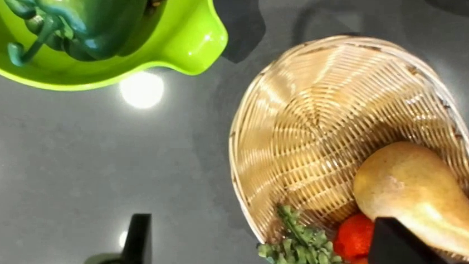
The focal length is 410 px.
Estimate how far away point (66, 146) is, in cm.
36.2
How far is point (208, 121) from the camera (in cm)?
34.4
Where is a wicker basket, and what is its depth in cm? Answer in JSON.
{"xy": [347, 96], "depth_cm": 32.1}
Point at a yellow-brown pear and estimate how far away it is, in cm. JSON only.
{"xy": [406, 188], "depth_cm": 27.5}
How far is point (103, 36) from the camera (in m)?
0.235
